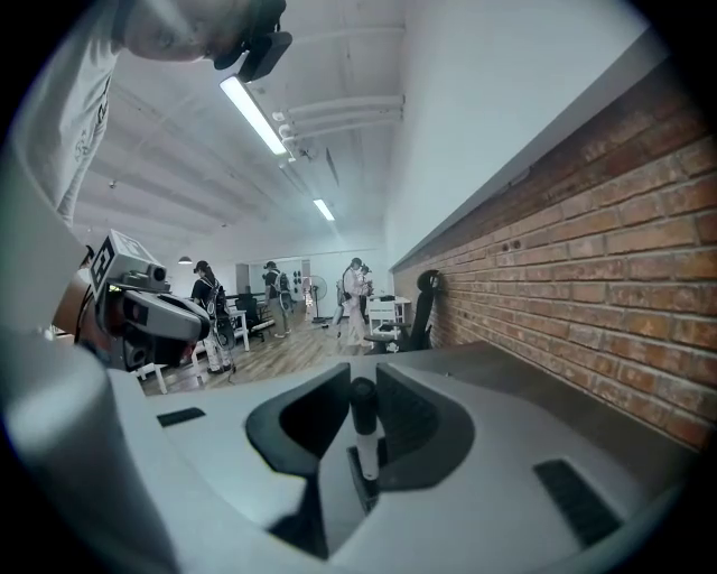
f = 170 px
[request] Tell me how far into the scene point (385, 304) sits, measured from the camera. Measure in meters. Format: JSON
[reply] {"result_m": 2.078}
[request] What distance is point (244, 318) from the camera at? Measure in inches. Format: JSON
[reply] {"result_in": 106.1}
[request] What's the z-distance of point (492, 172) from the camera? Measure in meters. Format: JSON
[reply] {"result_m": 0.425}
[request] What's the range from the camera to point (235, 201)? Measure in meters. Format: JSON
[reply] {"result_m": 3.651}
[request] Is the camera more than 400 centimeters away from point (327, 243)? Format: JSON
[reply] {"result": true}
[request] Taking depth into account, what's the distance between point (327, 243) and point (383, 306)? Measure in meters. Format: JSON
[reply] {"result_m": 3.273}
